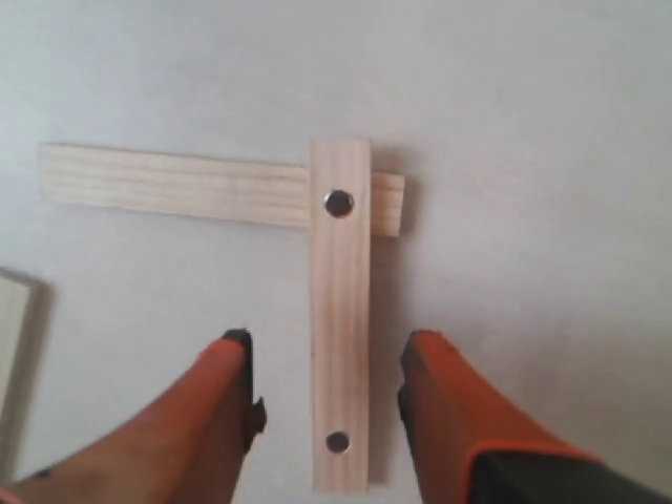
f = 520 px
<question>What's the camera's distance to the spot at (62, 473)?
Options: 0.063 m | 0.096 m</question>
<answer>0.063 m</answer>
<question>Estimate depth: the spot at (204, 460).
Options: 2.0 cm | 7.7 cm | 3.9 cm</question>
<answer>7.7 cm</answer>
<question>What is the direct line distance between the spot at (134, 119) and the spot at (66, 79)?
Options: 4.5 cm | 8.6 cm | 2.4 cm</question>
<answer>2.4 cm</answer>
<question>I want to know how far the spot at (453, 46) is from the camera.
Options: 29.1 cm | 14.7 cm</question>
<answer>14.7 cm</answer>
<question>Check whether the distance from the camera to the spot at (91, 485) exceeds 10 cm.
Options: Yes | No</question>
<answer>No</answer>
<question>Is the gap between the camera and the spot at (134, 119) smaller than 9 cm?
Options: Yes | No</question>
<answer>No</answer>
